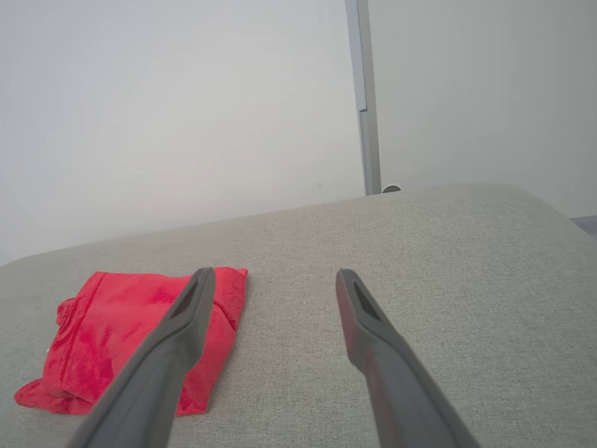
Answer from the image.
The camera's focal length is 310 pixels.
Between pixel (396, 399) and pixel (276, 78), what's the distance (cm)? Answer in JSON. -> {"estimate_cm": 62.3}
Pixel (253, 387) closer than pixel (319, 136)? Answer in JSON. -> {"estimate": true}
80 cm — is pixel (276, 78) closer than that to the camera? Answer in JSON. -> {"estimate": true}
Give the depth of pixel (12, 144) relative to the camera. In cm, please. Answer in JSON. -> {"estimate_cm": 65.7}
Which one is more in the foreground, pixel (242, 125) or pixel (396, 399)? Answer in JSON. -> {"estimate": "pixel (396, 399)"}
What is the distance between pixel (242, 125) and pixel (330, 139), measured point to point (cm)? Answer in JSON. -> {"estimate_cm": 18.9}
